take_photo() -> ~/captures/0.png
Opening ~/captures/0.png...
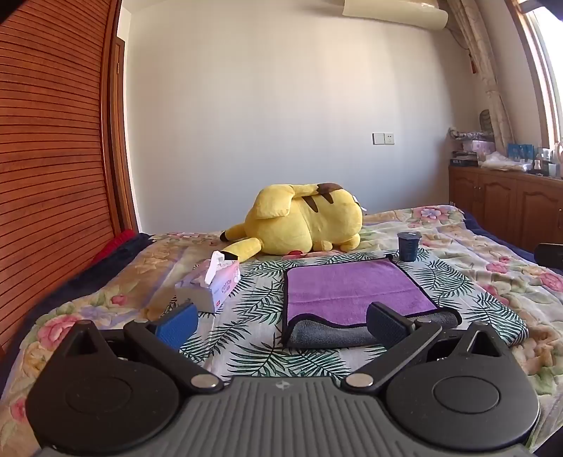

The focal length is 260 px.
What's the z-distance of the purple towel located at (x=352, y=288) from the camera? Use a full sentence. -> Relative to the camera, the purple towel located at (x=352, y=288) sits at a depth of 525mm.
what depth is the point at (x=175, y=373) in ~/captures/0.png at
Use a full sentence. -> The camera sees the point at (x=175, y=373) in ~/captures/0.png at a depth of 63mm.
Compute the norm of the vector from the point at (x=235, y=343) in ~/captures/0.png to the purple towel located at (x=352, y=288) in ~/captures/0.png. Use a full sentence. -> distance from the point at (x=235, y=343) in ~/captures/0.png to the purple towel located at (x=352, y=288) in ~/captures/0.png is roughly 269mm
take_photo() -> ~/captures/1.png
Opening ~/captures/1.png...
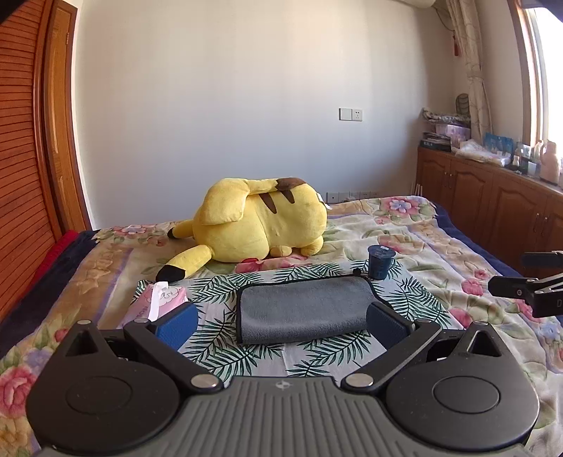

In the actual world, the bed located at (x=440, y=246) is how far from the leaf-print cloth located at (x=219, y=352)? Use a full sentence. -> The Euclidean distance from the bed located at (x=440, y=246) to the leaf-print cloth located at (x=219, y=352) measures 747mm.
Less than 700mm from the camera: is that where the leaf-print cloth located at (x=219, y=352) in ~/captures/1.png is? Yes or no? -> Yes
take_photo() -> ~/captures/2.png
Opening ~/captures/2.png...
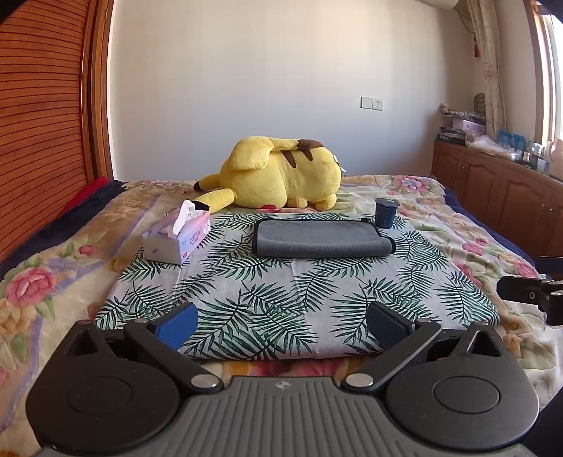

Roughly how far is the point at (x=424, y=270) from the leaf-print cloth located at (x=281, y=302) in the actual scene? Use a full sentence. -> The 3D distance between the point at (x=424, y=270) and the leaf-print cloth located at (x=281, y=302) comes to 298mm.
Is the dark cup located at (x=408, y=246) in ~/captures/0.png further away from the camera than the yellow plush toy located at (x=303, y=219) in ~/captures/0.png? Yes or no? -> No
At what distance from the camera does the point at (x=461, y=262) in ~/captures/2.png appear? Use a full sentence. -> Relative to the camera, the point at (x=461, y=262) in ~/captures/2.png sits at a depth of 537mm.
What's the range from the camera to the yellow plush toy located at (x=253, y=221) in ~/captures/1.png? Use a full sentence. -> From where the picture was taken, the yellow plush toy located at (x=253, y=221) in ~/captures/1.png is about 692mm away.
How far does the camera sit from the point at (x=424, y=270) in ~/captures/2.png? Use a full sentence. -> The distance from the camera to the point at (x=424, y=270) in ~/captures/2.png is 469mm.
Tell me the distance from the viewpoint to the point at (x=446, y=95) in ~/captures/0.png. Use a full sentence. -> The camera is separated from the point at (x=446, y=95) in ~/captures/0.png by 1538mm.
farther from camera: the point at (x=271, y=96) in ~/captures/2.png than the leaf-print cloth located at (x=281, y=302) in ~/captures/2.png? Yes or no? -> Yes
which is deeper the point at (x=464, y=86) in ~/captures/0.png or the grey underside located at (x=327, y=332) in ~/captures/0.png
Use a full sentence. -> Between the point at (x=464, y=86) in ~/captures/0.png and the grey underside located at (x=327, y=332) in ~/captures/0.png, the one lying at greater depth is the point at (x=464, y=86) in ~/captures/0.png.
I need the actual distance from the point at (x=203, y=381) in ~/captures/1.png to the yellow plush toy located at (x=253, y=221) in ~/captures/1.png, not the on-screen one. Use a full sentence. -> Taking depth into account, the point at (x=203, y=381) in ~/captures/1.png and the yellow plush toy located at (x=253, y=221) in ~/captures/1.png are 643mm apart.
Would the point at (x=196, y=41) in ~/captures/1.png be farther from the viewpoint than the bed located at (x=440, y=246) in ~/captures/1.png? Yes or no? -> Yes
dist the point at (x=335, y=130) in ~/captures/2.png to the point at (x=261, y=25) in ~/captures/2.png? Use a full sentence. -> Measured point to point, the point at (x=335, y=130) in ~/captures/2.png and the point at (x=261, y=25) in ~/captures/2.png are 918mm apart.
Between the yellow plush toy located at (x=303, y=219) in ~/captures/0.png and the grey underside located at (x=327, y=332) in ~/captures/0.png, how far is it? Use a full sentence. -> Measured point to point, the grey underside located at (x=327, y=332) in ~/captures/0.png and the yellow plush toy located at (x=303, y=219) in ~/captures/0.png are 485mm apart.
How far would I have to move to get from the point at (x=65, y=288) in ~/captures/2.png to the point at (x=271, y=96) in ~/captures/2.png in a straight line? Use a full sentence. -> Going straight from the point at (x=65, y=288) in ~/captures/2.png to the point at (x=271, y=96) in ~/captures/2.png covers 1618mm.
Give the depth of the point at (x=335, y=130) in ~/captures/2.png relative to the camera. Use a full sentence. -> From where the picture was taken, the point at (x=335, y=130) in ~/captures/2.png is about 1660mm away.
